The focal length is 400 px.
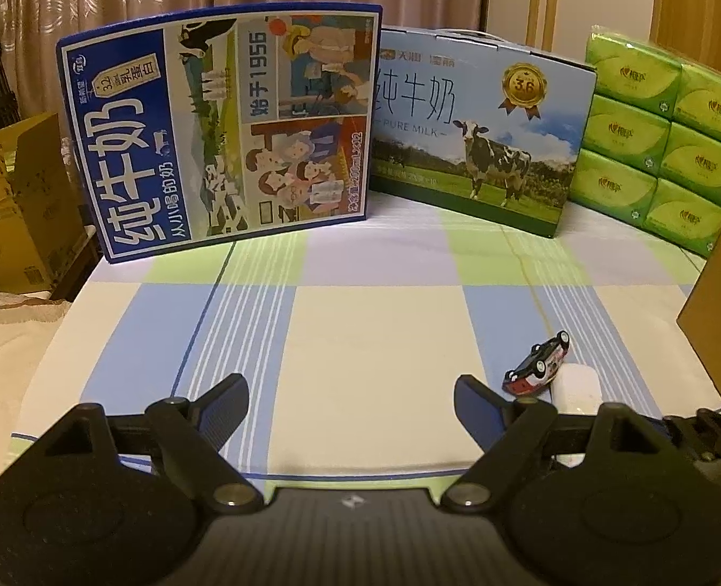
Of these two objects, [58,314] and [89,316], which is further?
[58,314]

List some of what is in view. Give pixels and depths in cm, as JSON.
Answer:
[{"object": "desk", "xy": [363, 329], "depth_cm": 30.3}]

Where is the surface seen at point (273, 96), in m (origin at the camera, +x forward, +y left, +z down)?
(0.305, 0.074, -0.167)

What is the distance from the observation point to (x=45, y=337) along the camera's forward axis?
60.3cm

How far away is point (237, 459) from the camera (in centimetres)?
21.5

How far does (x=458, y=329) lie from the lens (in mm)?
308

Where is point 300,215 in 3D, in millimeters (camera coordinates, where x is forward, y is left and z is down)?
(393, 60, -77)

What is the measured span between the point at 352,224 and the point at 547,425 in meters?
0.35

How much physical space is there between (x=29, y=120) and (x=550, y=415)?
1152 mm

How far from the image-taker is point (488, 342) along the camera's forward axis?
0.976 ft

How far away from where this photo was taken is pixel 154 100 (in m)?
0.27

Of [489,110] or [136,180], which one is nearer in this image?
[136,180]

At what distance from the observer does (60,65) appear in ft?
0.68

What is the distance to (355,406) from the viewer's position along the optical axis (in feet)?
0.82

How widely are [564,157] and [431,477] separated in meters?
0.33

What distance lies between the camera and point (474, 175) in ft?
1.36

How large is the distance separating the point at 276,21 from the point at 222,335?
255mm

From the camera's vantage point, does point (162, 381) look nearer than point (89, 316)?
Yes
